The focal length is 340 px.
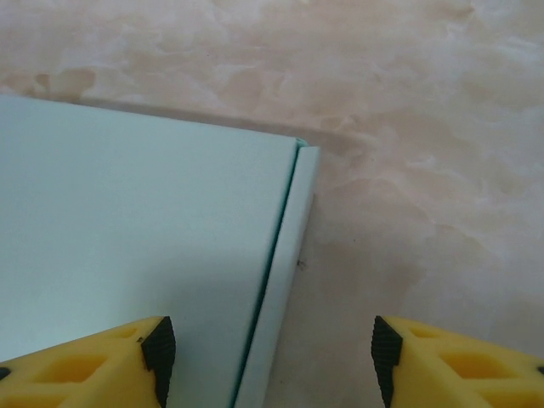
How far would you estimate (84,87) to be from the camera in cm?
18.8

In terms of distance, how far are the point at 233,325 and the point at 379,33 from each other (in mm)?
160

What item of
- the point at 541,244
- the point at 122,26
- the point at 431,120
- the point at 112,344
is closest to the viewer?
the point at 112,344

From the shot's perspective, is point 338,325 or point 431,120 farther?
point 431,120

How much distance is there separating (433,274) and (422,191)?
0.04m

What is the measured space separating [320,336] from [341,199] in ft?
0.19

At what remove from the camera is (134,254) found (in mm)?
109

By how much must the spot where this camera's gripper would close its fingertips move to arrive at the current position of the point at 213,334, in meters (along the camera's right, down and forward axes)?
(-0.019, 0.004, 0.011)

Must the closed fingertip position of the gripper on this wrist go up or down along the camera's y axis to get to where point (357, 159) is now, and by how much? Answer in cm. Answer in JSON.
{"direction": "up", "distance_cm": 5.7}

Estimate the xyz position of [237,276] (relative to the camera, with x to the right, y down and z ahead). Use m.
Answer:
(-0.011, 0.023, 0.109)

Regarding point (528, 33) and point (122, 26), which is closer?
point (528, 33)

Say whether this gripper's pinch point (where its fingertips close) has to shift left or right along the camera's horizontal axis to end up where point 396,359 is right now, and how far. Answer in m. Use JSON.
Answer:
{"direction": "right", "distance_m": 0.028}

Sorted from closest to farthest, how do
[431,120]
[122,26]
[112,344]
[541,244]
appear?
[112,344], [541,244], [431,120], [122,26]

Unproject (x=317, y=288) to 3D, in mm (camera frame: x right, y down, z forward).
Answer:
(19, 34, 139)

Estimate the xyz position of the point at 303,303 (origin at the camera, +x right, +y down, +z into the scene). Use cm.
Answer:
(1.3, 3.9, 13.8)

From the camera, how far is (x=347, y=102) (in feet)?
0.54

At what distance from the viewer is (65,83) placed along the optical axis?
0.19 metres

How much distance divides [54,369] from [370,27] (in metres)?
0.19

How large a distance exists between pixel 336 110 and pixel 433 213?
6.6 centimetres

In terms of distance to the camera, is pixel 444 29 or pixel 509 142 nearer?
pixel 509 142

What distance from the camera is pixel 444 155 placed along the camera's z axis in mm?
149

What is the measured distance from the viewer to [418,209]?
0.470 feet

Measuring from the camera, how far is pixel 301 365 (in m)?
0.13

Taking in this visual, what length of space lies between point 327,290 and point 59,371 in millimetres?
97

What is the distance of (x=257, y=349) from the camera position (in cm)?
10.6

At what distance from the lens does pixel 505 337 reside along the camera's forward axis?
12.5 centimetres

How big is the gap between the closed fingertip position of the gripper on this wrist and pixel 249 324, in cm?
1.5
